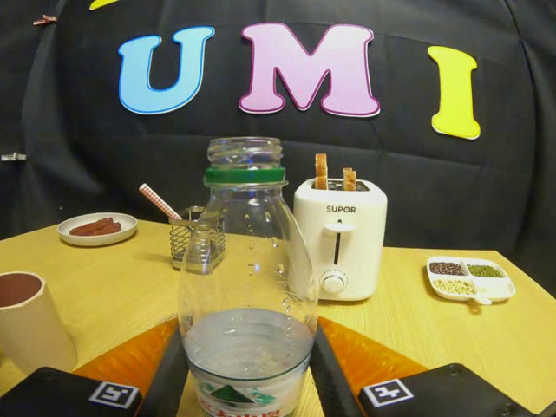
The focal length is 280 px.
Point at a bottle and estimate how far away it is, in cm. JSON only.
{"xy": [245, 283], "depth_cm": 9.9}
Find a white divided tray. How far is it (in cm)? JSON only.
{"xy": [484, 290], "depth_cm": 31.1}
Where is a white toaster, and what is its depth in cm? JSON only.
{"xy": [342, 217], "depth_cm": 33.5}
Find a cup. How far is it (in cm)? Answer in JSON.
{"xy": [45, 351], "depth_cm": 16.9}
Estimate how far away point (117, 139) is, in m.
0.81
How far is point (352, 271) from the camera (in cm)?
34.9
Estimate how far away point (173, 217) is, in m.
0.45
